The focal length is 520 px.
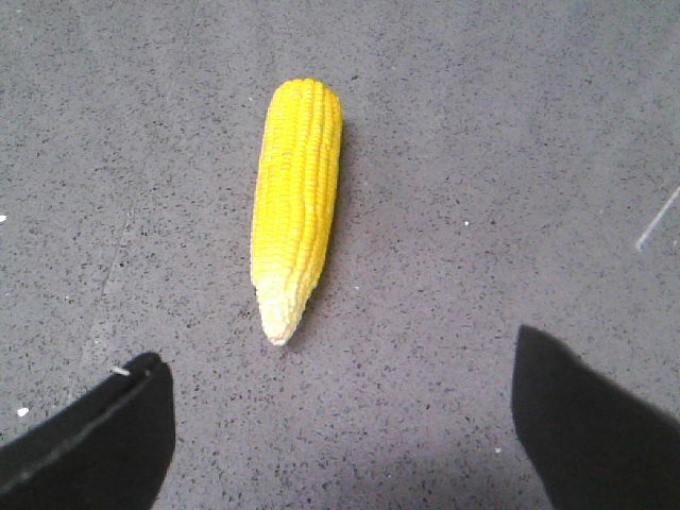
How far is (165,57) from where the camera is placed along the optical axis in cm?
43.2

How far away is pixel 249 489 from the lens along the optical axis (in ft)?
0.82

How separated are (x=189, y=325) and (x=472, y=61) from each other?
0.31m

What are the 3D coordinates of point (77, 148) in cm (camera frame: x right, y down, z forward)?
(-18.2, -6.6, 37.1)

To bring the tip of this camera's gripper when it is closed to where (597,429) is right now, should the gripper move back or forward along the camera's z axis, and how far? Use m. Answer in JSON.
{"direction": "back", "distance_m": 0.032}

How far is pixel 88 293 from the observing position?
0.31m

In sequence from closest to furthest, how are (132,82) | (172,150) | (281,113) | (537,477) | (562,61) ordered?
(537,477), (281,113), (172,150), (132,82), (562,61)

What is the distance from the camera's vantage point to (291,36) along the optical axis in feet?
1.48

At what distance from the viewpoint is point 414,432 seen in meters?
0.27

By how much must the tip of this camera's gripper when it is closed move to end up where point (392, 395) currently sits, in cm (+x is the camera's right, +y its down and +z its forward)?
(2.6, 4.8, 15.9)

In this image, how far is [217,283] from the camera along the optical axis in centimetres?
31.2

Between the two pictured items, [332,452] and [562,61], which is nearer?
[332,452]

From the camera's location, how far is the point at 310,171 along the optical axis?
0.30 metres

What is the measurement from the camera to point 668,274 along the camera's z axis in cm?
32.1

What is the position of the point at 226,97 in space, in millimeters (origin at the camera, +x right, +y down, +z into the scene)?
(-85, -113, 406)

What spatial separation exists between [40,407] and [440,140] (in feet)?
0.98

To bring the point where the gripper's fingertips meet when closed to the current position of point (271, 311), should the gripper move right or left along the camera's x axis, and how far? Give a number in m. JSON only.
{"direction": "left", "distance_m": 0.036}

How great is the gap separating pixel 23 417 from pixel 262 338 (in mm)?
124

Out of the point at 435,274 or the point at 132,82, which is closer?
the point at 435,274

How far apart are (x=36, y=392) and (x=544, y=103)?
391mm

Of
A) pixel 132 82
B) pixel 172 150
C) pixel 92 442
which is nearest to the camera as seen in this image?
pixel 92 442

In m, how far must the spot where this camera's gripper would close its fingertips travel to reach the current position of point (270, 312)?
0.16

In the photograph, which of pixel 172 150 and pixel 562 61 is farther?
pixel 562 61

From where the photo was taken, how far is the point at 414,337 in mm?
295

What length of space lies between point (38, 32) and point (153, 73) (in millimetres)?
117

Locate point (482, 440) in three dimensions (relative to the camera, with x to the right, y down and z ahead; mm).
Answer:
(73, 99, 264)

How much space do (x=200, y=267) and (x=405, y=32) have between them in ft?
0.93
